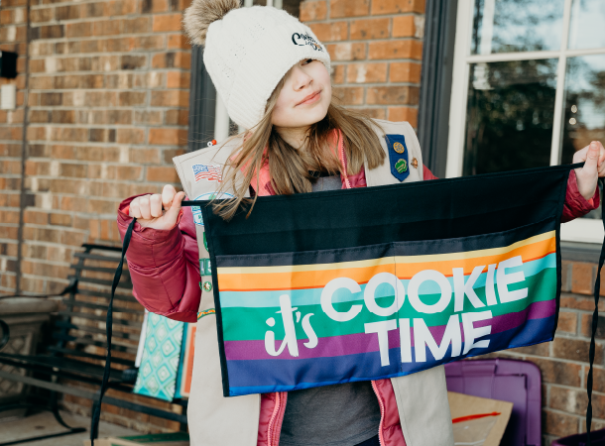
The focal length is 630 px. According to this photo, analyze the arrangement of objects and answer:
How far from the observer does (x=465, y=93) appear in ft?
9.80

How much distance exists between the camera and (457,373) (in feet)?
9.14

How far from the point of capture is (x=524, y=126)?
3.43 metres

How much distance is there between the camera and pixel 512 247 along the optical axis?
167 centimetres

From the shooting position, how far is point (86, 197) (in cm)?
392

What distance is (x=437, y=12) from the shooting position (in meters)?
2.90

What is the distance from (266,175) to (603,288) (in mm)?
1641

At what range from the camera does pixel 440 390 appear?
1.61 m

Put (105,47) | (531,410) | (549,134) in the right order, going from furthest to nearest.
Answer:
1. (105,47)
2. (549,134)
3. (531,410)

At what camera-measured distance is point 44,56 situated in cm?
410

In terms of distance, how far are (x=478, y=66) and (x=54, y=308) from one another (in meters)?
2.91

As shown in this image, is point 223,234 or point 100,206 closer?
point 223,234

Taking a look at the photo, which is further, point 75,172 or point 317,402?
point 75,172

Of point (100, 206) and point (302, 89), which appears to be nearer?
point (302, 89)

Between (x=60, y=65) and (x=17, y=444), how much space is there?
2.30m

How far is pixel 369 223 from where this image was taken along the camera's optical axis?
5.18ft

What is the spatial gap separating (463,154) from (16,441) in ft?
9.55

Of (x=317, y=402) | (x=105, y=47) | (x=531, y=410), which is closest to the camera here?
(x=317, y=402)

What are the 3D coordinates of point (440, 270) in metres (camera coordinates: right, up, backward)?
(0.35, -0.12, -1.60)

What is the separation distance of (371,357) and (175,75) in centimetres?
249

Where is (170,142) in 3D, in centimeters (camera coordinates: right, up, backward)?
(-75, 46, -358)

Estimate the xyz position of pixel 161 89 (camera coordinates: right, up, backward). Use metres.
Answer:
(-0.81, 0.76, -3.62)

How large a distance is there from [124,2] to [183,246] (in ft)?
8.69
